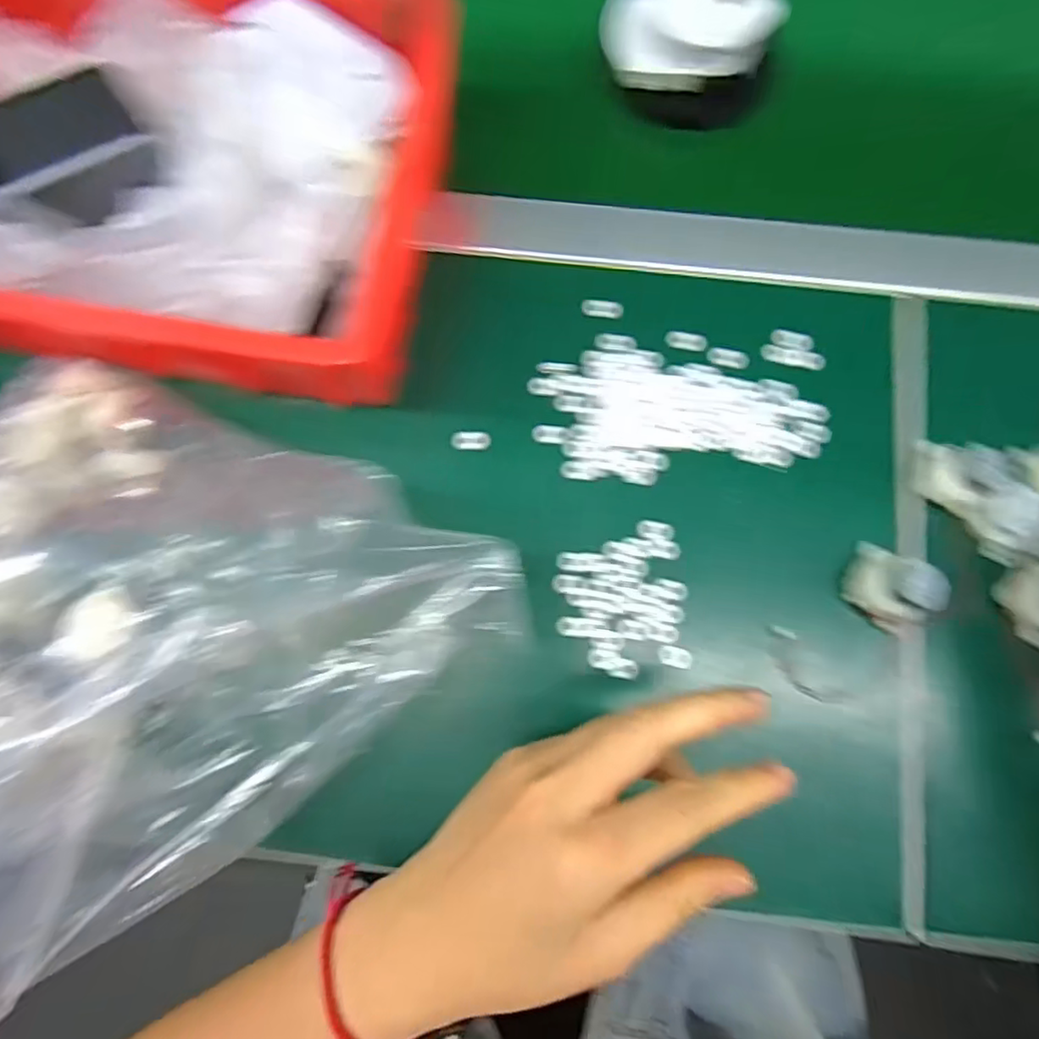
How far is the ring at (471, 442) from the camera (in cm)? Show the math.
Endpoints: (450, 441), (491, 441)
Actual size ≈ 2.3 cm
Size in the image = 491 - 450 = 41 px
Focal length ≈ 620 px
Distance from the camera = focal length * actual size / size in the image = 620 * 2.3 / 41 = 34.8 cm
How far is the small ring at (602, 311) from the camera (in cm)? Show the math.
Endpoints: (580, 307), (623, 311)
Actual size ≈ 2.5 cm
Size in the image = sqrt((623 - 580)^2 + (311 - 307)^2) = 43 px
Distance from the camera = focal length * actual size / size in the image = 620 * 2.5 / 43 = 36.0 cm
